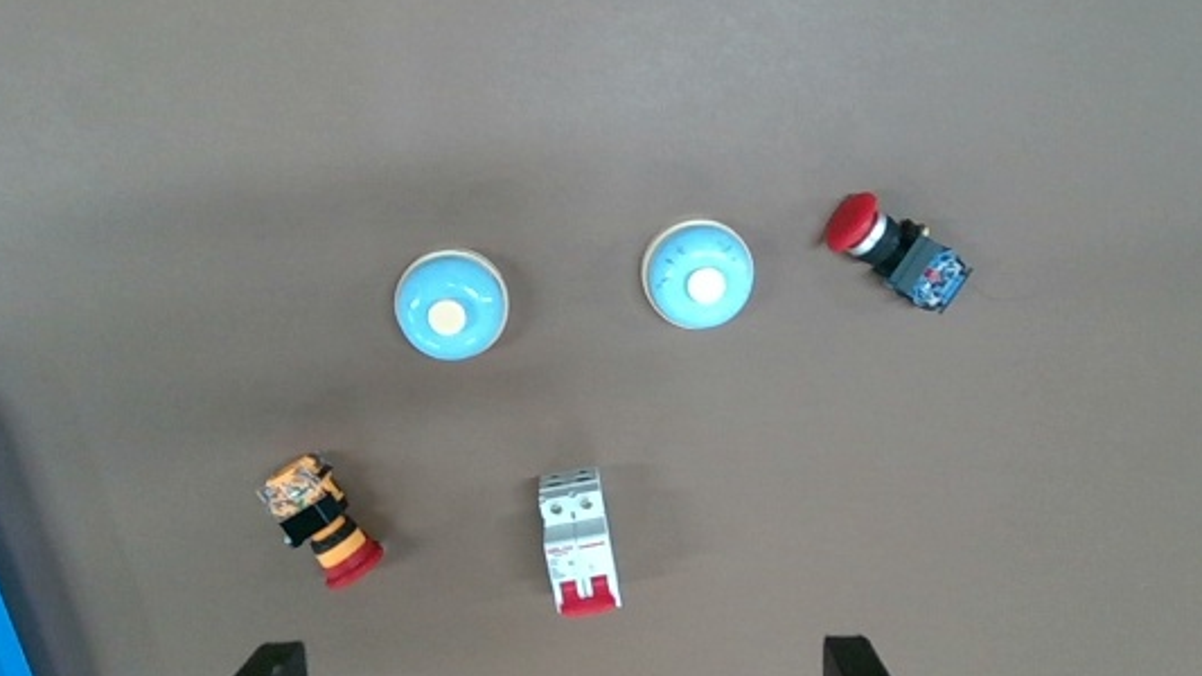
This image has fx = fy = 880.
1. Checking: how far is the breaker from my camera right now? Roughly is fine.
483 millimetres
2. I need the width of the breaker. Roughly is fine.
36 millimetres
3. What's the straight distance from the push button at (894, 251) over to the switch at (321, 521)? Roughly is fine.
363 millimetres
